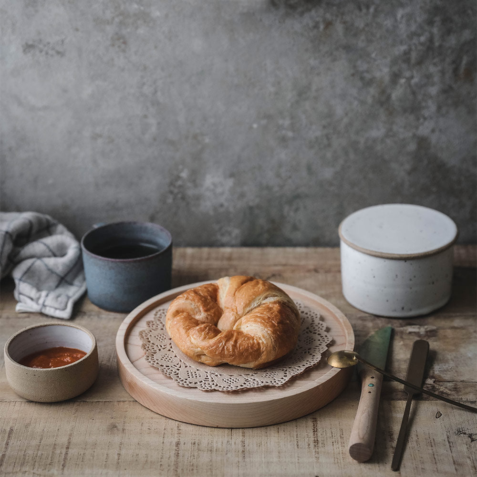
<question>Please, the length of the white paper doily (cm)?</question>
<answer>around 17cm</answer>
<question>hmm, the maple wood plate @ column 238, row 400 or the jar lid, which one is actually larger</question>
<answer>the maple wood plate</answer>
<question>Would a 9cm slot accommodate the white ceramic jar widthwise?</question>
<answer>no</answer>
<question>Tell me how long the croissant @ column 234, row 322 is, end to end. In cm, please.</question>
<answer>around 13cm</answer>
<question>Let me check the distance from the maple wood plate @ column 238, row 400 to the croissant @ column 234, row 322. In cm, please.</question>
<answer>around 10cm</answer>
